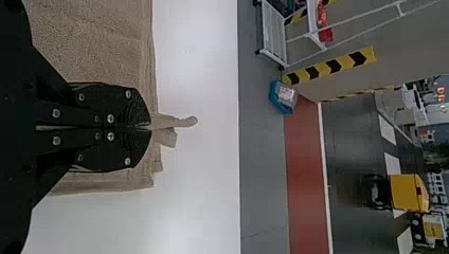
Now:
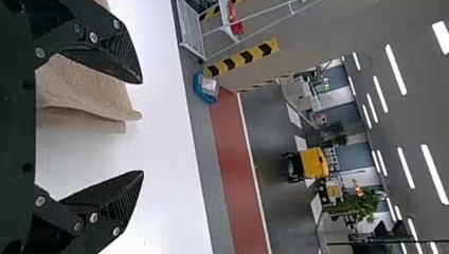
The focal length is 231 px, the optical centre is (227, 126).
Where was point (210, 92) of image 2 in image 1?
[286, 102]
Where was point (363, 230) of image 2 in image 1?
out of view
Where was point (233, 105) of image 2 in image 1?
[312, 116]
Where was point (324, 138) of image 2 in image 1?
[428, 159]
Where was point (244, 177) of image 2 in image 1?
[313, 196]
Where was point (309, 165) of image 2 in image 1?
[401, 195]
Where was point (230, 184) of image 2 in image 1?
[296, 203]
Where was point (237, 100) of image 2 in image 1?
[318, 110]
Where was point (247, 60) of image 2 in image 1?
[333, 70]
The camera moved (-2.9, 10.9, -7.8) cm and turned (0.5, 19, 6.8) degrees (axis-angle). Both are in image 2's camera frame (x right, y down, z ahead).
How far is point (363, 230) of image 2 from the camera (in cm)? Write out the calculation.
In image 1: out of view, so can't triangulate
Estimated depth ~ 946.0 cm
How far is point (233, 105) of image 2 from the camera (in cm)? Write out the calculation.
In image 1: (312, 116)
Lens distortion: small
Without the rotation = (312, 116) rotated by (-0.5, -19, -6.8) degrees = (230, 114)
Parallax in y = 114 - 105 = 9 px, too small to triangulate
Estimated depth ~ 295.1 cm
